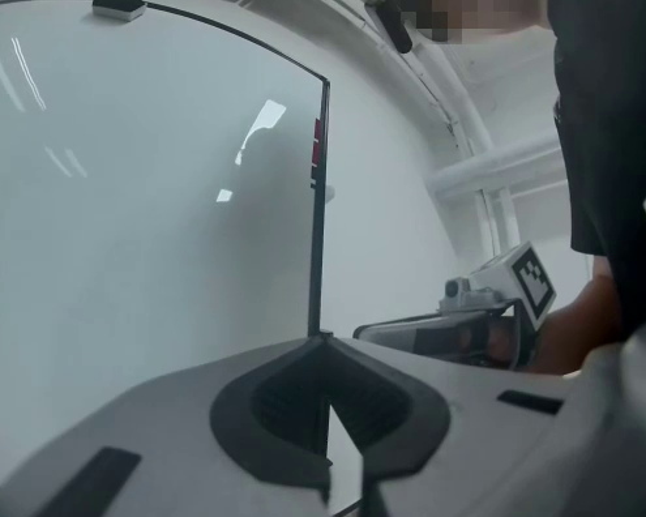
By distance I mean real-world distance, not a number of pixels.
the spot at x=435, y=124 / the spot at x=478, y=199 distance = 1.07 meters
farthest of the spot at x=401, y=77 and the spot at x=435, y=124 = the spot at x=435, y=124
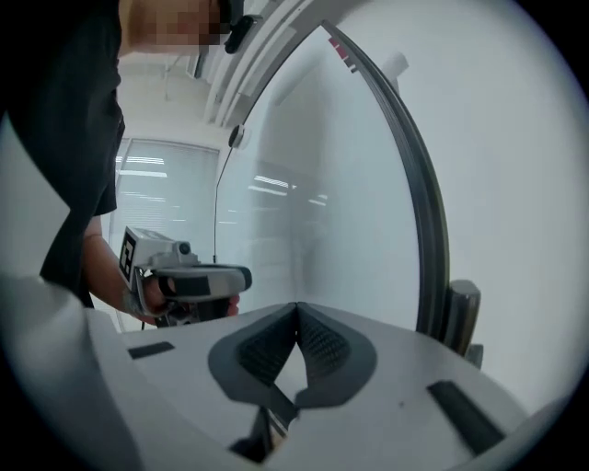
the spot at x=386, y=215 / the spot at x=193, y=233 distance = 1.57 meters
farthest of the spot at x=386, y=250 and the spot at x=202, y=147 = the spot at x=202, y=147
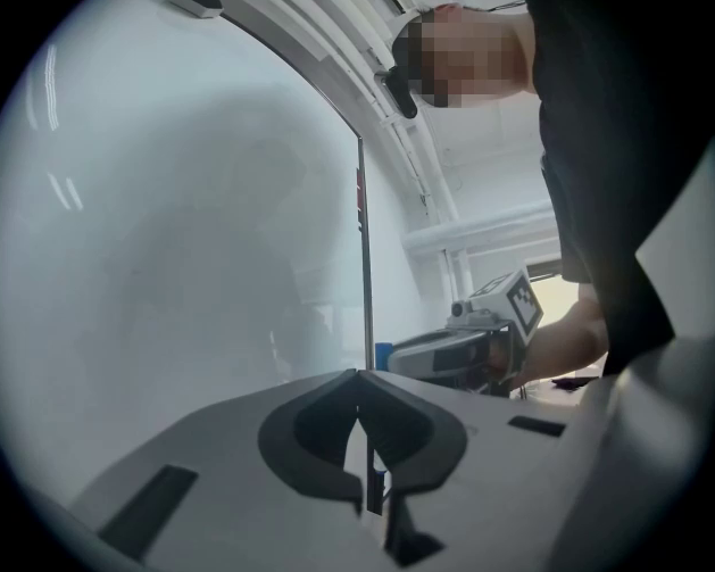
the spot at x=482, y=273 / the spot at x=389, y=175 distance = 1.51 meters
